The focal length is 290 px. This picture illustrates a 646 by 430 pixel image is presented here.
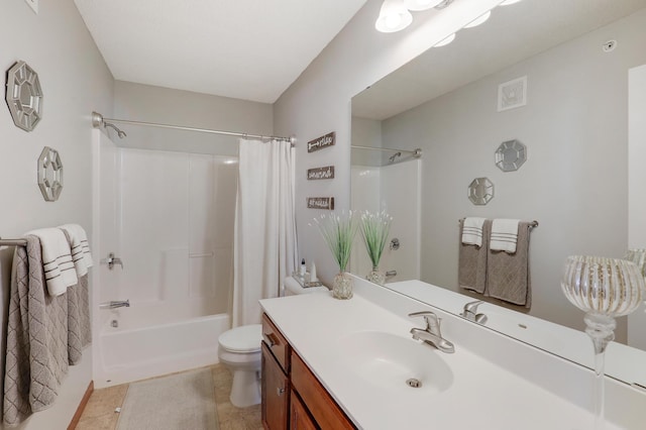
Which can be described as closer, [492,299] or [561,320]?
[561,320]

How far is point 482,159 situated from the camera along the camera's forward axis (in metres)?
1.06

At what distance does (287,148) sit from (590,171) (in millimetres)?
2133

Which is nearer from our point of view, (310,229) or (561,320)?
(561,320)

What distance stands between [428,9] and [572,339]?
4.29ft

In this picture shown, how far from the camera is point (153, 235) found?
2.91m

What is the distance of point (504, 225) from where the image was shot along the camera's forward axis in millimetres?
993

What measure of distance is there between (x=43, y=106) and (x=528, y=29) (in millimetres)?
1938

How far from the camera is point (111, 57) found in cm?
225

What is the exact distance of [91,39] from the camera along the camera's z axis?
1.97 metres

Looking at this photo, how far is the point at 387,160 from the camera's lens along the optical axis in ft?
4.94

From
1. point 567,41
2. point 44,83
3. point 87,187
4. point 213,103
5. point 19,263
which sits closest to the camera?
point 567,41

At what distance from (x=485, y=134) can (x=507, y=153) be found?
0.12 meters

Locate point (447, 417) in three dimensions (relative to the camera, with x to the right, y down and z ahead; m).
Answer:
(0.30, 0.49, 0.70)

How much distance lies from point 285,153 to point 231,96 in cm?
106

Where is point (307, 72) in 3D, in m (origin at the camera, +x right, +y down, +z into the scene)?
(-0.13, -1.18, 2.38)

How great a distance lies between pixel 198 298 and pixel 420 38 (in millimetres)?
3013

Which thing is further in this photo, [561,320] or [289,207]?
[289,207]

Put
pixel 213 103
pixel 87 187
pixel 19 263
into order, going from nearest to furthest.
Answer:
pixel 19 263
pixel 87 187
pixel 213 103

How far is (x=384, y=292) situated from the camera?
1.48 m

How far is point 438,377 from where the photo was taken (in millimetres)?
967

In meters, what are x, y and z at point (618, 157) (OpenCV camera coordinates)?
(0.74, -0.14, 0.72)

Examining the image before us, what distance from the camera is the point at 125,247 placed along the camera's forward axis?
2.80 metres
